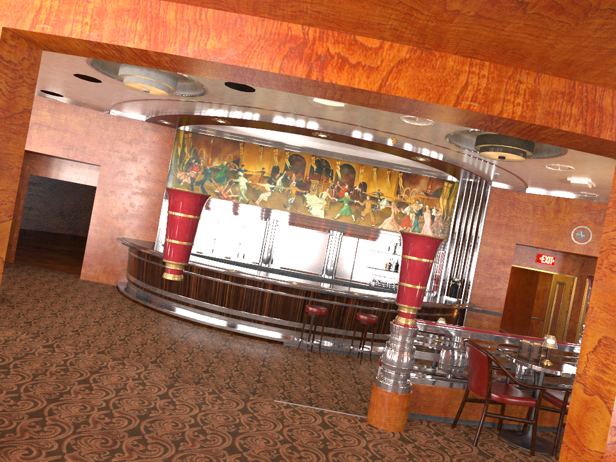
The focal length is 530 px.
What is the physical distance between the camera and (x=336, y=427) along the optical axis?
13.8 ft

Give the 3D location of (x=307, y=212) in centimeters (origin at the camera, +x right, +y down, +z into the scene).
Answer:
(-1, -58, 1165)

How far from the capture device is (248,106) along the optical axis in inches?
323

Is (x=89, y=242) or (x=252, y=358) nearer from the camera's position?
(x=252, y=358)

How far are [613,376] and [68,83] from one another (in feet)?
30.4

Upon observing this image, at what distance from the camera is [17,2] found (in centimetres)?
213

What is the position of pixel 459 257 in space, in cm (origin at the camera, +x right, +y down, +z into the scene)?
(327, 40, 1150)

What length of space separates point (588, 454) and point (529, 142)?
5792 millimetres

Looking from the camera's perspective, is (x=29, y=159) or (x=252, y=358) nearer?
(x=252, y=358)

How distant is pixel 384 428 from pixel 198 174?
8415mm

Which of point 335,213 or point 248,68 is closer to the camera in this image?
point 248,68

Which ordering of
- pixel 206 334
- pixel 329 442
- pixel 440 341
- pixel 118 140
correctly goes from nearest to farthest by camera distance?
pixel 329 442, pixel 440 341, pixel 206 334, pixel 118 140

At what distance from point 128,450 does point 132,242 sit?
7571mm

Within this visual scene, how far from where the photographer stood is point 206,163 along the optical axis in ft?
38.1

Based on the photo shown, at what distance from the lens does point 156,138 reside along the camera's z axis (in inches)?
449

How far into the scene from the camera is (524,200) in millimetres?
11399

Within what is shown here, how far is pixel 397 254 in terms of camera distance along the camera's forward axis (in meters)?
11.6

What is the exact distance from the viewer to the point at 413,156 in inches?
373

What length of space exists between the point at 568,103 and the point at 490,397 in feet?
9.77

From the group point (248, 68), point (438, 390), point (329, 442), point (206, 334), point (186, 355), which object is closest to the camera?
point (248, 68)

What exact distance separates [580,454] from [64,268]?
12535 millimetres

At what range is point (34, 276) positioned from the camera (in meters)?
10.6

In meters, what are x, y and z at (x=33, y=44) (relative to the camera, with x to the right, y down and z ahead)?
(-1.20, -0.84, 2.33)
